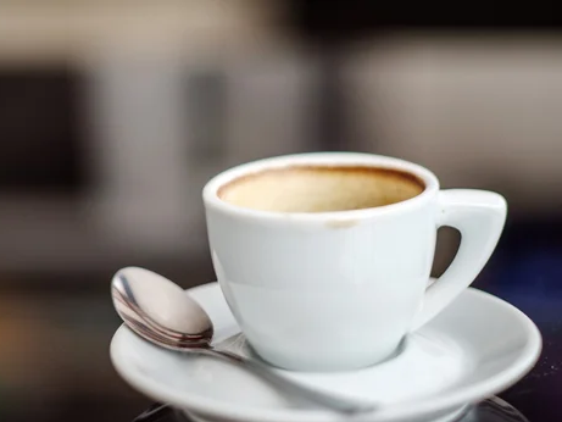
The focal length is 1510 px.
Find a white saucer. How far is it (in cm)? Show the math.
Location: (399, 382)
Opposite edges: (132, 386), (538, 356)
Size in the image = sqrt((538 - 132)**2 + (386 - 356)**2) = 407 px
Physical size ~ 11.0 cm
Distance = focal length * physical size / size in the image = 1510 * 11.0 / 407 = 40.8 cm
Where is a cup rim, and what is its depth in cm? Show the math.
Location: (321, 161)
Opposite edges: (201, 193), (438, 181)
Size in the image = sqrt((438 - 201)**2 + (193 - 181)**2) = 237 px
Physical size ~ 7.0 cm
Distance = focal length * physical size / size in the image = 1510 * 7.0 / 237 = 44.6 cm
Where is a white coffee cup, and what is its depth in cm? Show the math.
Location: (339, 253)
Opposite edges: (215, 265), (497, 238)
Size in the image = sqrt((497 - 215)**2 + (265 - 238)**2) = 283 px
Physical size ~ 7.8 cm
Distance = focal length * physical size / size in the image = 1510 * 7.8 / 283 = 41.6 cm
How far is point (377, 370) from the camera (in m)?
0.42
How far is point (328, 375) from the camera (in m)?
0.42
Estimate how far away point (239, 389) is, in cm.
40.7
